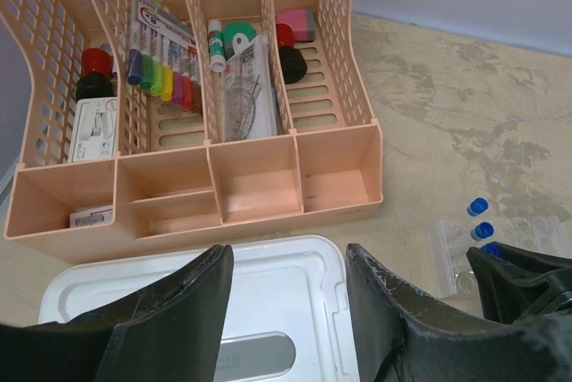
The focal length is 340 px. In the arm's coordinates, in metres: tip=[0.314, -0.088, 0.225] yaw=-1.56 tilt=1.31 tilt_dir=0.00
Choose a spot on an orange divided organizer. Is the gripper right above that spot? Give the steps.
Orange divided organizer: at (311, 191)
Going straight down, the gripper lands at: (286, 316)
Offset right in the picture ≈ 0.025 m
Offset up in the picture ≈ 0.136 m
Picture right, in the arm's axes = (cos(yaw), sin(yaw)) = (cos(-1.56), sin(-1.56)) = (0.011, -1.000)
Picture up, in the arm's axes = (-sin(yaw), cos(yaw)) = (1.000, 0.011)
Move = offset right × picture right + offset up × picture up = 0.025 × (0.011, -1.000) + 0.136 × (1.000, 0.011) = (0.136, -0.024) m
Target = tip + move = (0.314, -0.088) + (0.136, -0.024) = (0.450, -0.112) m
Length of the move = √(0.136² + (-0.024)²) = 0.138 m
Lined up (within 0.02 m)? 0.138 ≥ 0.02, so no
